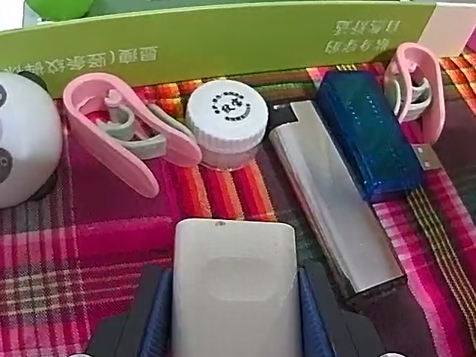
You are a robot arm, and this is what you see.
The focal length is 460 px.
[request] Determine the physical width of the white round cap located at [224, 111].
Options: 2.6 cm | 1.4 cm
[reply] 2.6 cm
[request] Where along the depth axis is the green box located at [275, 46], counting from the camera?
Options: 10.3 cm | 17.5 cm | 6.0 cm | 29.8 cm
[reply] 17.5 cm
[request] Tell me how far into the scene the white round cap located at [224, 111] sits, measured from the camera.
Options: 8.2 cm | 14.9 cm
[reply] 14.9 cm
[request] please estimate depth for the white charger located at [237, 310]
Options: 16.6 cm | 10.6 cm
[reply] 10.6 cm
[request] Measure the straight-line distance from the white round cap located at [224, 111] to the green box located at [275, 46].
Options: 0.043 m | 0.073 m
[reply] 0.043 m
